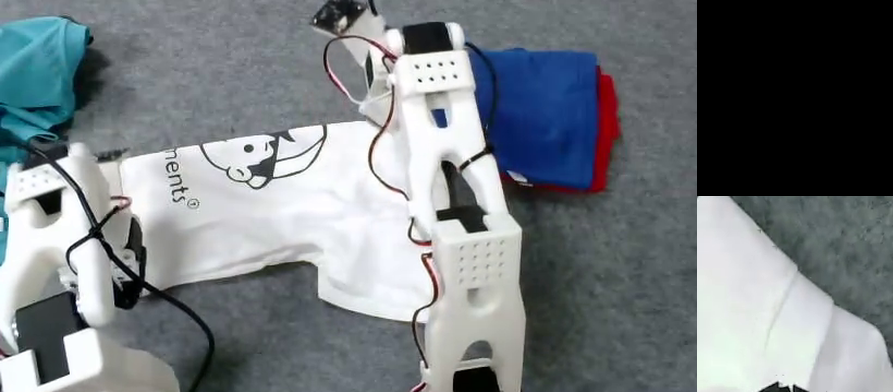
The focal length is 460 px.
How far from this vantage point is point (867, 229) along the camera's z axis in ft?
0.54

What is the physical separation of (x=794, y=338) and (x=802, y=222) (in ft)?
0.13

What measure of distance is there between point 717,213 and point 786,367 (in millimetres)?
55

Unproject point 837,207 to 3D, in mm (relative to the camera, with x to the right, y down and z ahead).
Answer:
(15, -29, 161)

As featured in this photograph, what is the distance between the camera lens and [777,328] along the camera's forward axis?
0.16m

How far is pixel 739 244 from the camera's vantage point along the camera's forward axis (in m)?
0.15

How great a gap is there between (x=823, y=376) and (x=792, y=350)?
0.01 m

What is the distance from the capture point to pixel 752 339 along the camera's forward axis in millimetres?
158

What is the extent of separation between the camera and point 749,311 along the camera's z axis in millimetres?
157

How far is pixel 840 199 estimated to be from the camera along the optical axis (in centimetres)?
16.1

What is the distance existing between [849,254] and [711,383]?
2.62 inches

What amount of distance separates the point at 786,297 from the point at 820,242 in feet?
0.08

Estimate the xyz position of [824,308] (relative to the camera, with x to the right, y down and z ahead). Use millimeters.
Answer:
(10, 5, 156)

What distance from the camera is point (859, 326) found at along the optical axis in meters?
0.16

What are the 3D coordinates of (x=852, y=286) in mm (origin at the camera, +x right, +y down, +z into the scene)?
(21, -3, 167)

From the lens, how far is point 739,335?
15.8cm

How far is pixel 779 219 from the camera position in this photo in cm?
16.1
